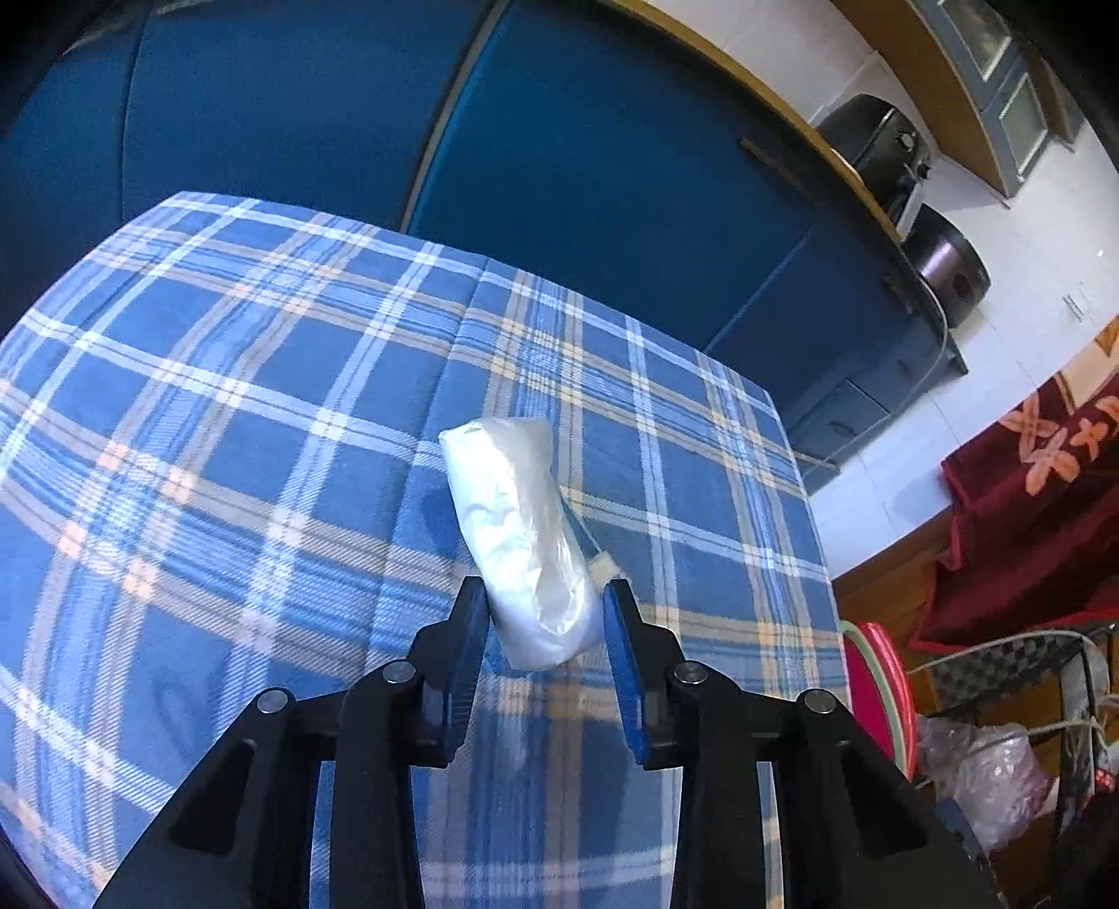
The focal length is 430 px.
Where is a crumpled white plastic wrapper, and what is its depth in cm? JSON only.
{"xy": [522, 539], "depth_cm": 11.4}
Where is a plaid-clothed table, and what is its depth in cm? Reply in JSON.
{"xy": [231, 434], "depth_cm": 13.1}
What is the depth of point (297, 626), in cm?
11.1
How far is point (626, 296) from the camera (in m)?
0.518
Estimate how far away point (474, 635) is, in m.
0.098
